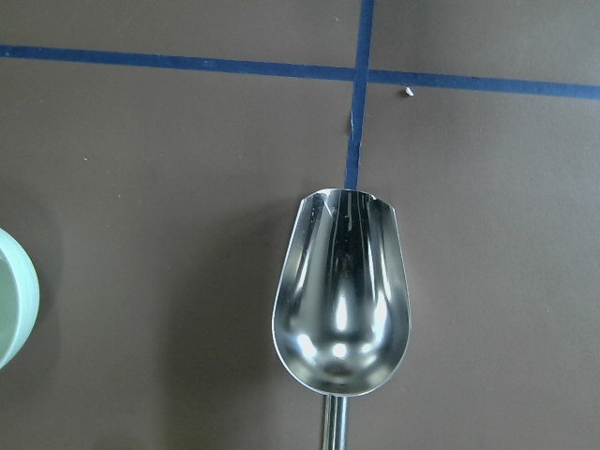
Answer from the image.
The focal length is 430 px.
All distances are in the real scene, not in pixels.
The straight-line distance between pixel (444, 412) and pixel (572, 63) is 28.9 cm.
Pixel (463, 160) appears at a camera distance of 33.6 cm.
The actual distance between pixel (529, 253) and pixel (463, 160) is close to 8.8 cm.
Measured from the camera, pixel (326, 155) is 34.1 cm away.
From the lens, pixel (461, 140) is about 33.6 cm away.
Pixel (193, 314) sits 34.9 cm from the camera.
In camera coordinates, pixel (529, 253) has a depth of 33.6 cm.
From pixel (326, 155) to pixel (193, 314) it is 16.6 cm.
